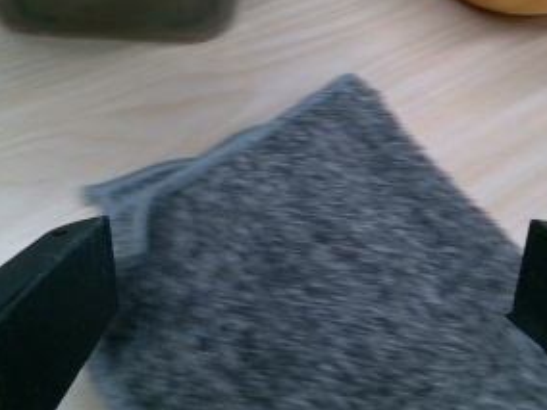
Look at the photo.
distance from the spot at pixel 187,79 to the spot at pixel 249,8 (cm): 6.5
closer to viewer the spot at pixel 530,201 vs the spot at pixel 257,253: spot at pixel 257,253
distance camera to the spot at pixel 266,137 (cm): 17.3
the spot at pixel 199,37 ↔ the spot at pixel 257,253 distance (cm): 13.2
